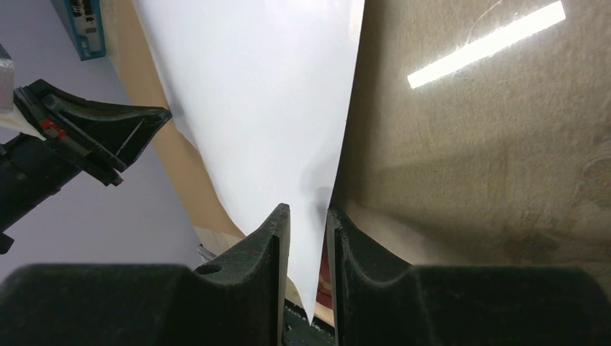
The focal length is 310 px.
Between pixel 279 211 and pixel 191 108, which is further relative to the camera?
pixel 191 108

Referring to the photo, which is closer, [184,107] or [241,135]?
[241,135]

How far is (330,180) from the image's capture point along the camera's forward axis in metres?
0.153

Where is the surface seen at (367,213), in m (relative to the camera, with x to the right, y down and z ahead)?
(0.027, 0.017, 0.151)

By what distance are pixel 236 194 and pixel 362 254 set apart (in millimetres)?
221

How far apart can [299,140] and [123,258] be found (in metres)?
0.636

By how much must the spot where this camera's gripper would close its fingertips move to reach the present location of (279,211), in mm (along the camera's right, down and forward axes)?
(-11, -1, -19)

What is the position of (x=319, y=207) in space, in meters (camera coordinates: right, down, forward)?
(0.004, 0.016, 0.171)

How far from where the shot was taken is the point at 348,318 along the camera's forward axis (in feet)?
0.242

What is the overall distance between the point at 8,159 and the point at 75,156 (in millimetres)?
49

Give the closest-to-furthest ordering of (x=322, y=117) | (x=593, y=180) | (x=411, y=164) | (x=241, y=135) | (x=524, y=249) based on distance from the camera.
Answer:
(x=593, y=180) → (x=524, y=249) → (x=411, y=164) → (x=322, y=117) → (x=241, y=135)

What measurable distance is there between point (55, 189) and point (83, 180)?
367 mm

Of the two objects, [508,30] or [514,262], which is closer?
[508,30]

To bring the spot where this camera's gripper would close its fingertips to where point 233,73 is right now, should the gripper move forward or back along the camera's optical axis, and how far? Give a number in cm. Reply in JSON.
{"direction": "forward", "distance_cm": 4.3}

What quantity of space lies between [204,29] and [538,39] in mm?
190

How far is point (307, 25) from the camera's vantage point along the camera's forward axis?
0.122 metres

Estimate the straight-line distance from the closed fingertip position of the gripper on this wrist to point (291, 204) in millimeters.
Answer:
51

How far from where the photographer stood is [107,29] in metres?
0.486

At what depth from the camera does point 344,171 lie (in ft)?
0.497

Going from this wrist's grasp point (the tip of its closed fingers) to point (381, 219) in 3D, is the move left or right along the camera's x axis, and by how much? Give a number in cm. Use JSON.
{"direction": "right", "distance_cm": 3.4}

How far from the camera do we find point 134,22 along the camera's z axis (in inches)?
13.35

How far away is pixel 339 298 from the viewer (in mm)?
95

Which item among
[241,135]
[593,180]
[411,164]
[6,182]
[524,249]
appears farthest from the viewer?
[6,182]

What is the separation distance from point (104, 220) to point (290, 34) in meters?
0.651

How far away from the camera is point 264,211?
0.806ft

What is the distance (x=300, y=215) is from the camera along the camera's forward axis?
0.637 feet

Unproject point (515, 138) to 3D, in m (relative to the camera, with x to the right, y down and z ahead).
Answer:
(0.055, -0.011, 0.084)
